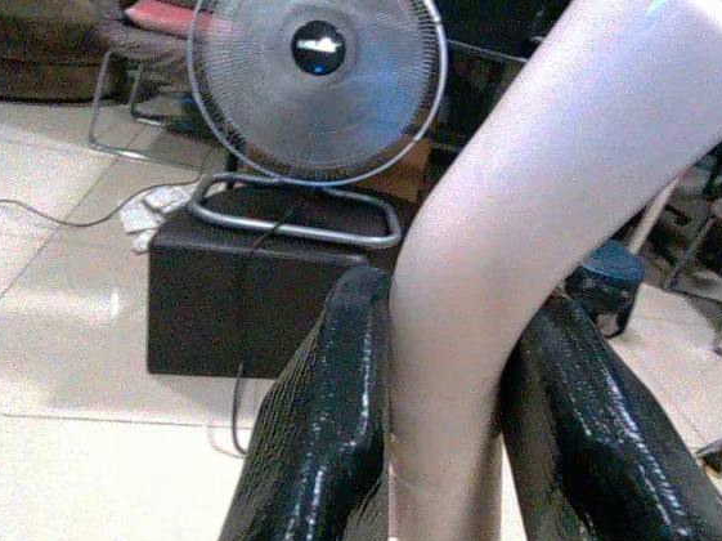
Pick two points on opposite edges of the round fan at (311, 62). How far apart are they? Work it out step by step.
Real size ≈ 43.5 cm
Edges: (188, 62), (445, 62)
Apparent size = 445 − 188 = 257 px
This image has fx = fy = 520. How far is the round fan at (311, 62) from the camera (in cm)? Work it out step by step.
Distance = focal length × real size ÷ apparent size = 520 × 43.5 ÷ 257 = 88.0 cm
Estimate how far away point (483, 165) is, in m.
0.071
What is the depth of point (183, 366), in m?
0.952
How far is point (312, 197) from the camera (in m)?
1.056
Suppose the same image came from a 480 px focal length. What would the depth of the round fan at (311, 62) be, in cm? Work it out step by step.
Distance = focal length × real size ÷ apparent size = 480 × 43.5 ÷ 257 = 81.2 cm
